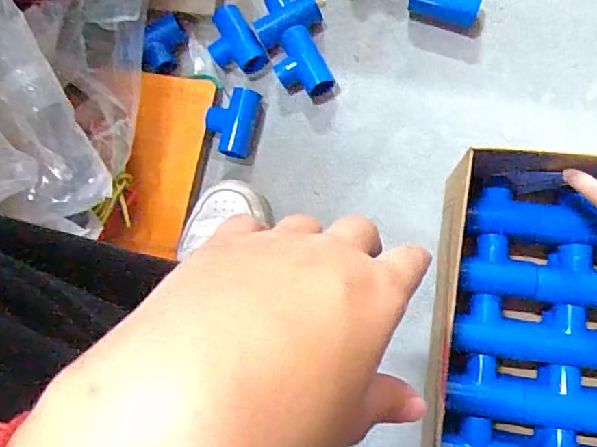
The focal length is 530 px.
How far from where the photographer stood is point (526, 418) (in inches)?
17.11

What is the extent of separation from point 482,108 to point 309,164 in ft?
0.598

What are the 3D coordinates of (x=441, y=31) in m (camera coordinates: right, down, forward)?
(0.145, -0.195, 0.532)

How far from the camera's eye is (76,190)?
48.8 cm

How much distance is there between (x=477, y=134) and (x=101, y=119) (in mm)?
374

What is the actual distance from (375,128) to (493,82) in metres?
0.124

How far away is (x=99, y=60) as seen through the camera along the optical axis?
20.65 inches

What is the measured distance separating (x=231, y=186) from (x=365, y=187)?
137 millimetres

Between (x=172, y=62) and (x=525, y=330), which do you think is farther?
(x=172, y=62)

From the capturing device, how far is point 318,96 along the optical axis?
541 millimetres

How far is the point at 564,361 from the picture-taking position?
0.433 metres

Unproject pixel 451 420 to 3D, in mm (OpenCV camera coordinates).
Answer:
(128, 166, 440)

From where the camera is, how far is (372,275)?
0.157 m

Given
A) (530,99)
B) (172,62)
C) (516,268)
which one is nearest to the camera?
(516,268)

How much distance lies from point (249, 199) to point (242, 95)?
0.367 ft

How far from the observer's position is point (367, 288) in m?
0.152

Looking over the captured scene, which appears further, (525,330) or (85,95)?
(85,95)

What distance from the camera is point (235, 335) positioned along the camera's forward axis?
11.7 cm

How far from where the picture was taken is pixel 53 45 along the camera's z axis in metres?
0.491

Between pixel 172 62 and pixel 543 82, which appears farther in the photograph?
pixel 172 62

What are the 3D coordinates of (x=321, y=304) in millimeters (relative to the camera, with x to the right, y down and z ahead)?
(6, 21, 137)

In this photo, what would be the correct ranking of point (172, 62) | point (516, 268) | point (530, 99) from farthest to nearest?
1. point (172, 62)
2. point (530, 99)
3. point (516, 268)

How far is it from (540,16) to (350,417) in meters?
0.508
